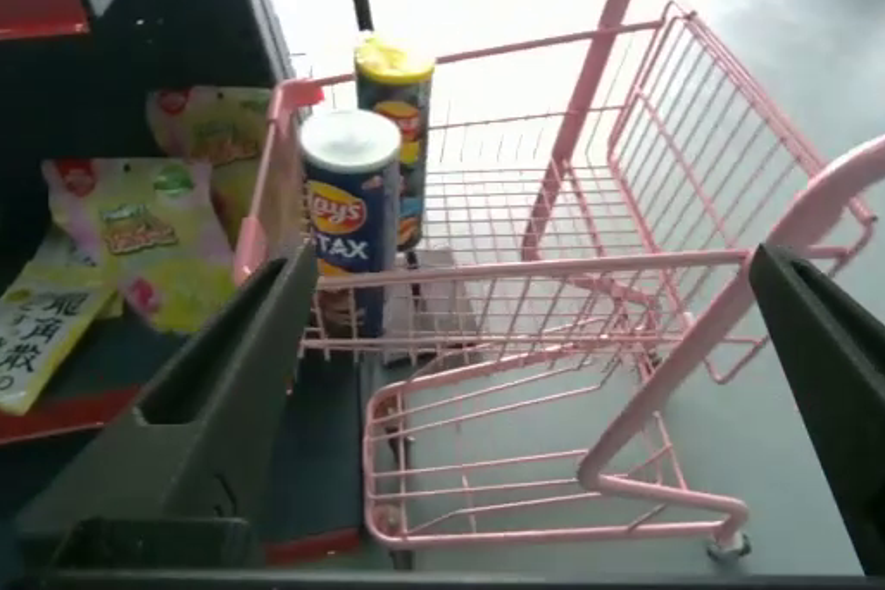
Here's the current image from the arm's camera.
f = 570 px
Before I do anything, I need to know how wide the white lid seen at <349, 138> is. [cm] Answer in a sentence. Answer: Width-wise, the white lid seen at <349, 138> comes in at 6.4 cm.
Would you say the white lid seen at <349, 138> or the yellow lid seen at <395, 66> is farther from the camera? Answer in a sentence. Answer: When the white lid seen at <349, 138> and the yellow lid seen at <395, 66> are compared by camera distance, the farther is the yellow lid.
